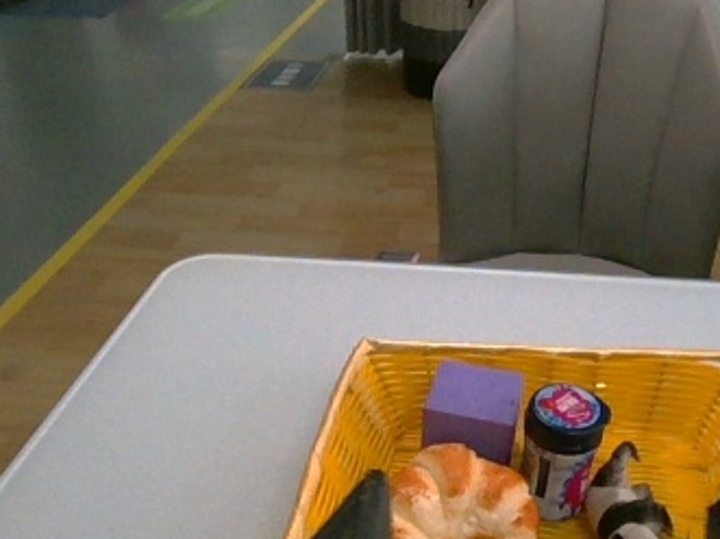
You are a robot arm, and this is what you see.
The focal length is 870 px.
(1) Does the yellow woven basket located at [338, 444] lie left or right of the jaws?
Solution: left
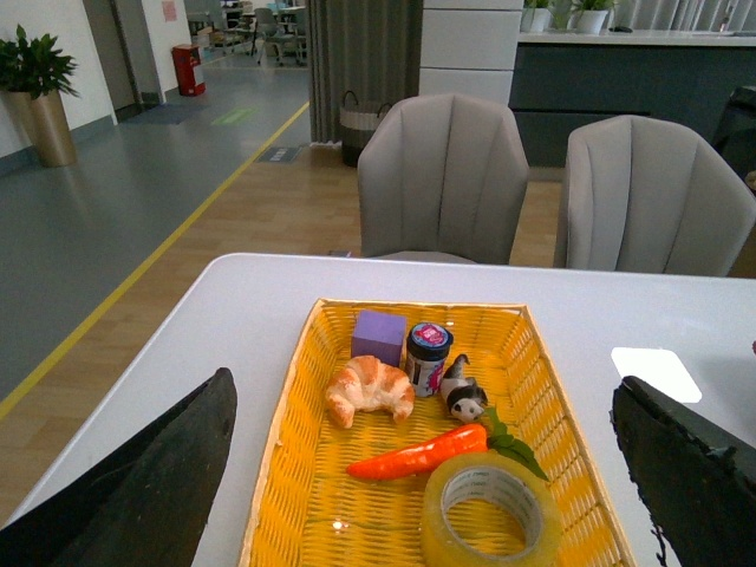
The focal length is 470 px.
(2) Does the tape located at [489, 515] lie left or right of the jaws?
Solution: right
